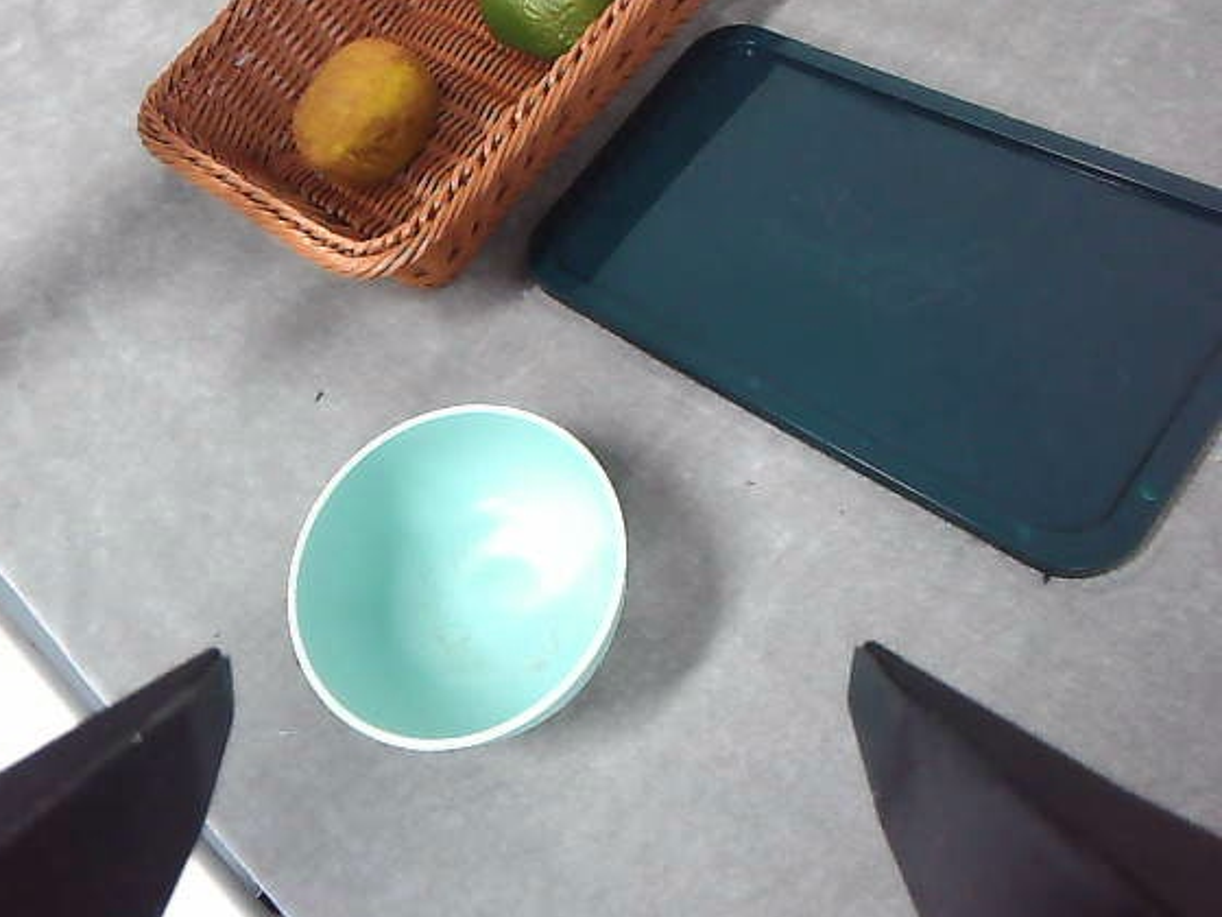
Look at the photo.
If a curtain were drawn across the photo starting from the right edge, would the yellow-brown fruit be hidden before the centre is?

No

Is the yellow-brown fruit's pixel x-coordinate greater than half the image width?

No

